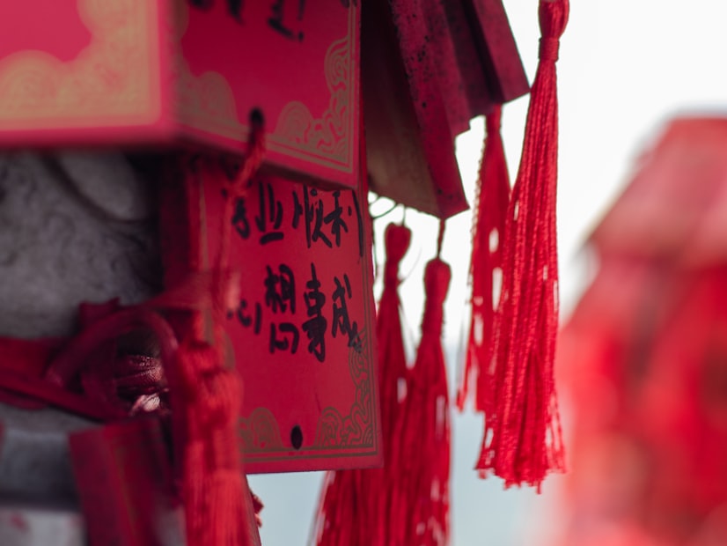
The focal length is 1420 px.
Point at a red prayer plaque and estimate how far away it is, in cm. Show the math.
Location: (292, 316)
Edge pixels: (255, 179), (334, 467)
Size in the image = √((334 − 255)² + (467 − 179)²) = 299 px
Physical size ≈ 7.7 cm
Depth = focal length × physical size / size in the image = 1420 × 7.7 / 299 = 36.6 cm
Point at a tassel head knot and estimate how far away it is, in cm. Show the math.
Location: (435, 296)
Edge pixels: (430, 335), (439, 260)
Size in the image = √((439 − 430)² + (335 − 260)²) = 76 px
Physical size ≈ 2.3 cm
Depth = focal length × physical size / size in the image = 1420 × 2.3 / 76 = 43.0 cm
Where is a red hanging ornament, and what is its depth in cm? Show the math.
Location: (485, 264)
Edge pixels: (477, 409), (498, 106)
Size in the image = √((498 − 477)² + (409 − 106)²) = 304 px
Physical size ≈ 9.3 cm
Depth = focal length × physical size / size in the image = 1420 × 9.3 / 304 = 43.4 cm
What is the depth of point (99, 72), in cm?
29.8
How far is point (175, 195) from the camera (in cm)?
33.9
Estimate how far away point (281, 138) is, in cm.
33.4
